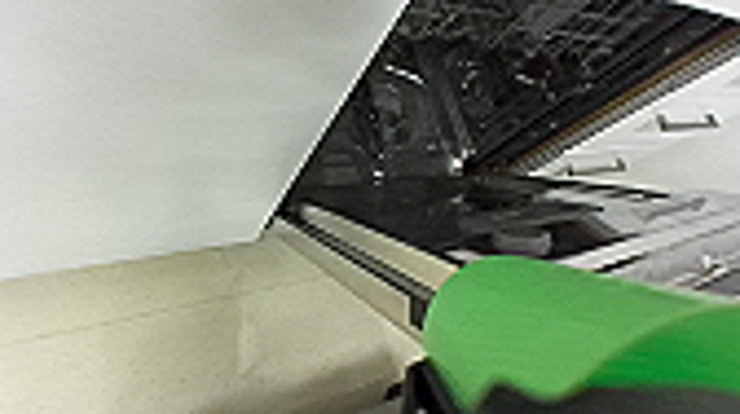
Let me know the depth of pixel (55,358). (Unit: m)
About 0.755m.
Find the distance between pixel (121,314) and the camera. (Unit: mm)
It's about 822mm away.
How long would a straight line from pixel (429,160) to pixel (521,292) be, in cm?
Straight line: 96.7cm.
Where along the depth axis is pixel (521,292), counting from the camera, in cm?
Close to 13.2cm.
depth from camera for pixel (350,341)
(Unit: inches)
Approximately 39.0in.
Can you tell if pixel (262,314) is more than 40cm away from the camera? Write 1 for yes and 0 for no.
1
